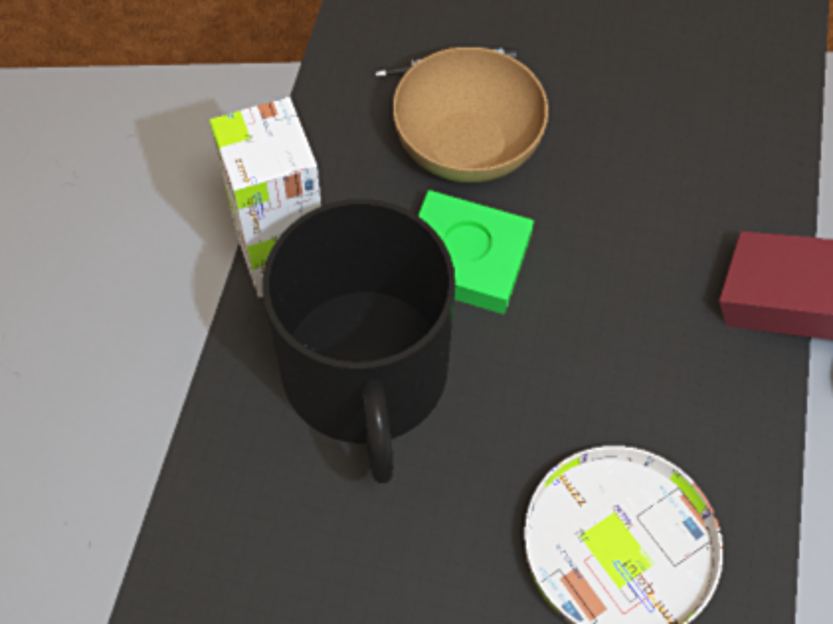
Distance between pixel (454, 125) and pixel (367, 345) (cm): 15.3 cm
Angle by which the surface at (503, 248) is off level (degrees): 1 deg
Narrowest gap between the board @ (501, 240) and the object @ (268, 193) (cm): 3.9 cm
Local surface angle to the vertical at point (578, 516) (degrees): 90 deg
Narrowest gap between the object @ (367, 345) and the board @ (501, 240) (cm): 0.8 cm
